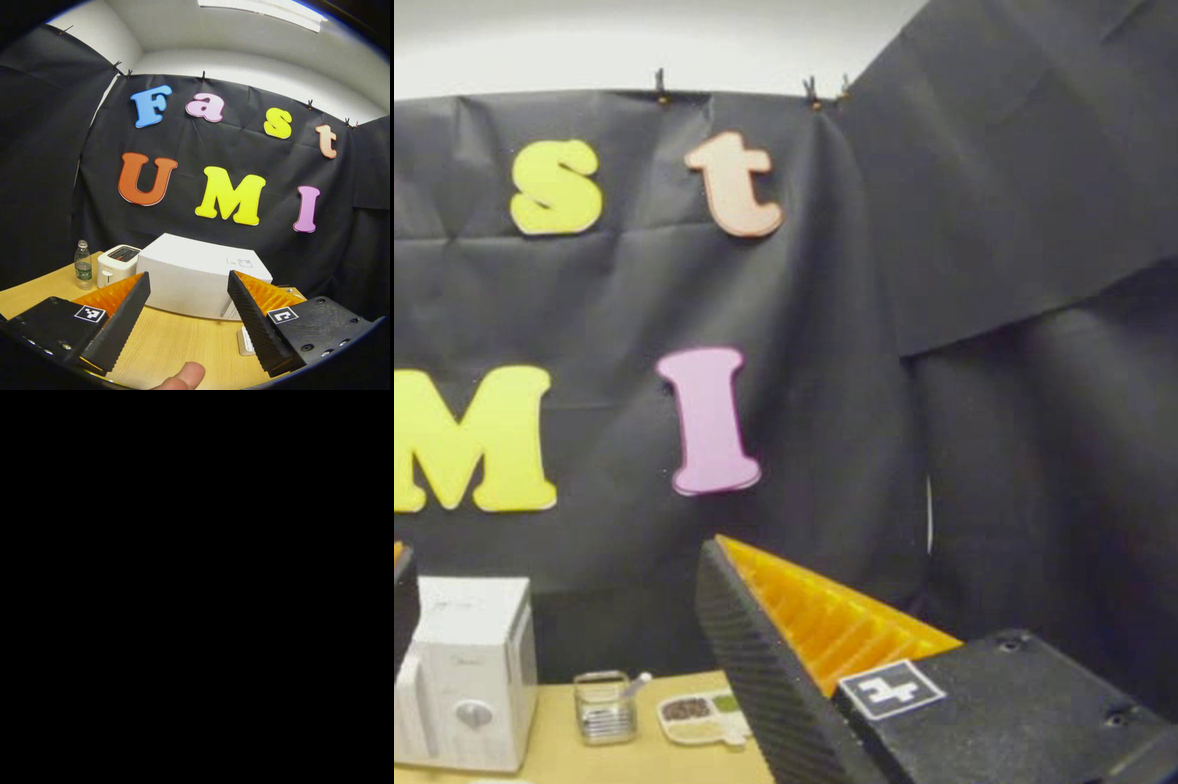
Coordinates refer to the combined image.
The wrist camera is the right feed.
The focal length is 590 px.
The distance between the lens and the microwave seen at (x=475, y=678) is 0.487 meters.
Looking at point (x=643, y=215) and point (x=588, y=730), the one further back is point (x=643, y=215).
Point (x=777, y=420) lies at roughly 1.143 meters from the camera.
